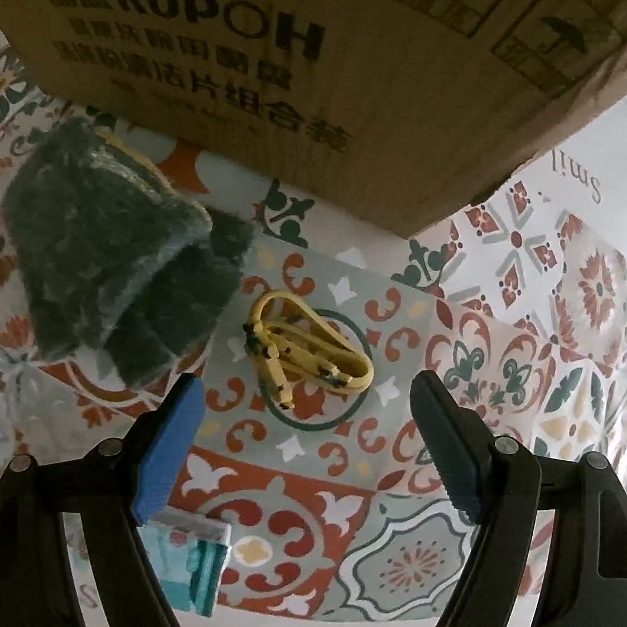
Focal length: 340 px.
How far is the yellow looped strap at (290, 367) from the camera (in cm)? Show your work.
Physical span ~ 3.6 cm
Endpoints: (270, 391), (328, 325)
Span in the image = sqrt((328 - 270)**2 + (391 - 325)**2) = 88 px
Depth = focal length * physical span / span in the image = 340 * 3.6 / 88 = 13.9 cm
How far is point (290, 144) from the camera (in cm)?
11.7
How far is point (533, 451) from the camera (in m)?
0.159
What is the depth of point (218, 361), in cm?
14.4
